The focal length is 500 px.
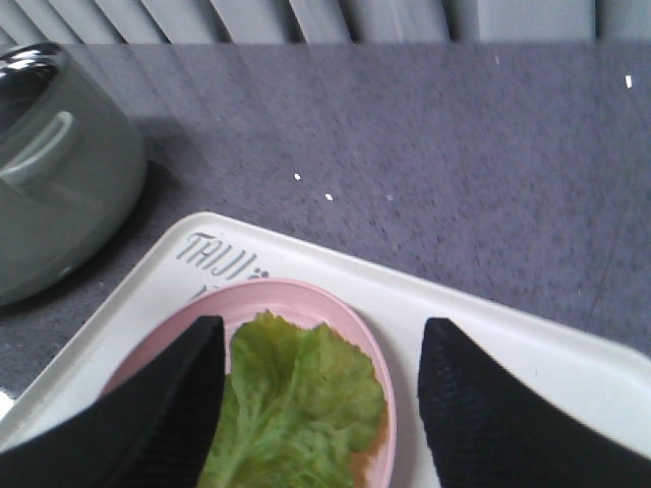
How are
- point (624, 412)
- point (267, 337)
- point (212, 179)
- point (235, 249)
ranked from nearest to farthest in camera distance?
point (624, 412) → point (267, 337) → point (235, 249) → point (212, 179)

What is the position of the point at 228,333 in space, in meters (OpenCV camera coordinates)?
(-0.067, 0.074, 0.355)

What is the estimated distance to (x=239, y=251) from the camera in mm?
409

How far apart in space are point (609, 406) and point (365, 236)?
0.19 metres

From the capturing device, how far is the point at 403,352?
0.996 feet

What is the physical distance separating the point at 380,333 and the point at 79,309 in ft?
0.90

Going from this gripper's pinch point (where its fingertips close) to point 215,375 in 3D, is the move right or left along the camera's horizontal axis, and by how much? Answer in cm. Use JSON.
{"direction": "left", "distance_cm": 2.3}

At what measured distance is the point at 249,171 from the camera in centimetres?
48.7

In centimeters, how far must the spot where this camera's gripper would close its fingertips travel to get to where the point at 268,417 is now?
18.7

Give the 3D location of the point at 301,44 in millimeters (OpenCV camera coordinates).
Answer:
(-27, -229, 626)

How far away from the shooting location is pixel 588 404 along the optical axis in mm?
246

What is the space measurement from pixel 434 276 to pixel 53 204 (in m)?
0.30

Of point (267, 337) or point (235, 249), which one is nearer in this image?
point (267, 337)

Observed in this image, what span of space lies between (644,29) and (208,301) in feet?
1.32

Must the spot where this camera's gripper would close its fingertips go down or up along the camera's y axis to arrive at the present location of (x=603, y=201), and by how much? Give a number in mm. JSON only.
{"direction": "up", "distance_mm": 48}

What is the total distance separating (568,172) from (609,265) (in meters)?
0.08

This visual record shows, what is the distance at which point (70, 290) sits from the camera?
46.0 cm

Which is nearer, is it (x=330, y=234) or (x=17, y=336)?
(x=330, y=234)

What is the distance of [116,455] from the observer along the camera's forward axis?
0.209 ft

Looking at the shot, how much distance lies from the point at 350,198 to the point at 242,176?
127 millimetres

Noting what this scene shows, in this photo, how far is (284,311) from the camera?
1.157ft

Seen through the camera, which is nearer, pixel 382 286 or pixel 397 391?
pixel 397 391

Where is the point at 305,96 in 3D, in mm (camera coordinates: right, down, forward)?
(-19, -144, 546)

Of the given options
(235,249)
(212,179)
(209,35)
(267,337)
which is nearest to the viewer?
(267,337)

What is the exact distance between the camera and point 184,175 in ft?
1.72

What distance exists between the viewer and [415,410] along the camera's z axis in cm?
28.2

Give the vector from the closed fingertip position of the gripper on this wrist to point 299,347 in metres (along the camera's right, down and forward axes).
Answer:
(-0.015, 0.043, 0.190)
